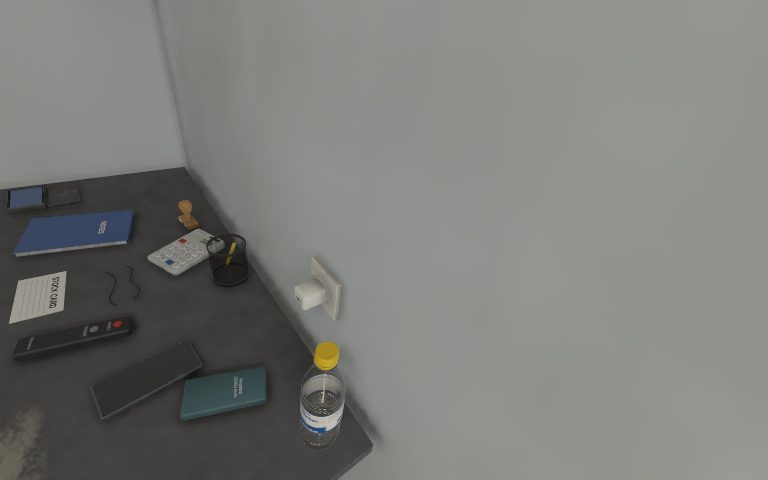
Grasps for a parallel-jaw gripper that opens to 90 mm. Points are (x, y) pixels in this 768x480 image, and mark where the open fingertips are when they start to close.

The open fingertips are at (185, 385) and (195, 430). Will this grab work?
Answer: No

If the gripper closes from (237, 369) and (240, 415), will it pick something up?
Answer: Yes

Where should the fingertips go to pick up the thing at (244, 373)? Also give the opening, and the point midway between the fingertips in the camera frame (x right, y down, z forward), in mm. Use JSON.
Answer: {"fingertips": [[229, 418], [230, 370]], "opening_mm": 87, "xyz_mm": [-266, 265, 572]}

